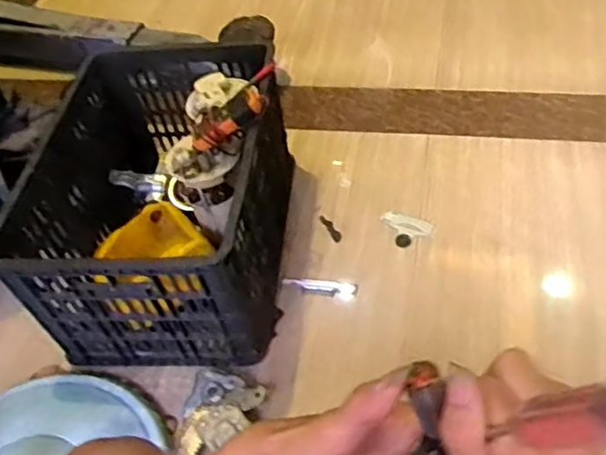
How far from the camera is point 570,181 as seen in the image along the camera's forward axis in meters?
1.102

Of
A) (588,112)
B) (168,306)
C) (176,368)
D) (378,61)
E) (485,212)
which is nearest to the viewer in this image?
(168,306)

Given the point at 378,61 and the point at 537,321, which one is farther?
the point at 378,61

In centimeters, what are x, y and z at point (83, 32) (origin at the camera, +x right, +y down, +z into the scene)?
(-45.2, -40.7, 133.3)

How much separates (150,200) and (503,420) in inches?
35.13

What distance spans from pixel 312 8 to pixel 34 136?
0.788 metres

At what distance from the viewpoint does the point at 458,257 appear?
1.054m

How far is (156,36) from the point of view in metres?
1.452

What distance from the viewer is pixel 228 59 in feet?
3.600

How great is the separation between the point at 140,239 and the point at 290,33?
66.9 cm

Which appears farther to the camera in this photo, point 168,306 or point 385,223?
point 385,223

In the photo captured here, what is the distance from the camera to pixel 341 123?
1.313 m

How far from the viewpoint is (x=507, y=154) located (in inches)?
46.16

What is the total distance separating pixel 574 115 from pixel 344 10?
614 mm

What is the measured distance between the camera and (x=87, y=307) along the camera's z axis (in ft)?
2.970

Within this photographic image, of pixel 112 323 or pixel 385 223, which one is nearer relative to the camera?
pixel 112 323

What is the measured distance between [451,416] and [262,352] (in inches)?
26.75

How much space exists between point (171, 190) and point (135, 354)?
29.4 centimetres

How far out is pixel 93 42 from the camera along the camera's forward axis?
136.4cm

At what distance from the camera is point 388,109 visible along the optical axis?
1324 mm

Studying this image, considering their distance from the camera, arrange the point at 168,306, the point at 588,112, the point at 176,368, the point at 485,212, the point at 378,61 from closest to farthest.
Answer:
the point at 168,306
the point at 176,368
the point at 485,212
the point at 588,112
the point at 378,61

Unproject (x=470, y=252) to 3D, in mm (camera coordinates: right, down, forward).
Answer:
(280, 40, 1053)

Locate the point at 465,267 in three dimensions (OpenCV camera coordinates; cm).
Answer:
(26.8, 6.3, 103.8)
